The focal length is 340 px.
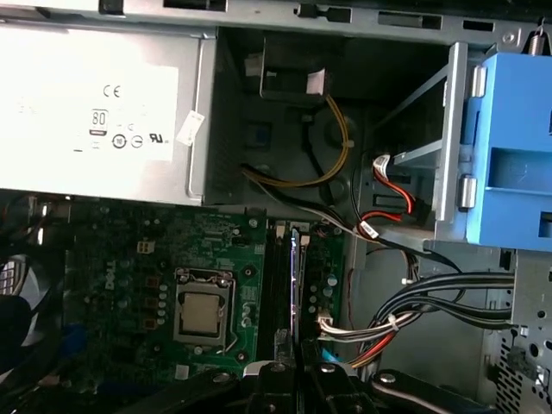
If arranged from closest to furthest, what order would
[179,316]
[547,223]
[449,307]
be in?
[547,223] < [449,307] < [179,316]

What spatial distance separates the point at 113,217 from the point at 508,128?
0.291m

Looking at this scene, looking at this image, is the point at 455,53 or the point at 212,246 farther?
the point at 212,246

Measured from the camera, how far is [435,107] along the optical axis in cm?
17.5

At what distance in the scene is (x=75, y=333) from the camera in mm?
291

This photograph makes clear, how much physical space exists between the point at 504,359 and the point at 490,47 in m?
0.275

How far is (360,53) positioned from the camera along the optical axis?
17.2 cm

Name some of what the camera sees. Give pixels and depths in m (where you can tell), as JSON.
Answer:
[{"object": "ram", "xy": [294, 279]}, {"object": "processor", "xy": [202, 313], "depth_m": 0.294}]

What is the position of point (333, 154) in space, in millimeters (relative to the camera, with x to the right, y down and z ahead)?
(52, -51, 306)

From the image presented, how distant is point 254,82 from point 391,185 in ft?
0.455

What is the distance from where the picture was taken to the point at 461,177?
15.0 centimetres

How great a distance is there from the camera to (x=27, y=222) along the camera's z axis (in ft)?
0.821

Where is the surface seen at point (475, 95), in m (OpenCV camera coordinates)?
(0.088, -0.051, 0.148)

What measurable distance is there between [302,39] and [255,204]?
0.174 metres

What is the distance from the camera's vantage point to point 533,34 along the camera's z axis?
0.146 meters

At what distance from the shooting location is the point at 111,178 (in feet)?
0.514

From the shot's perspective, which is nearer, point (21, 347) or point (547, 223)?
point (547, 223)

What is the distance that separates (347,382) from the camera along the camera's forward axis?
103 millimetres
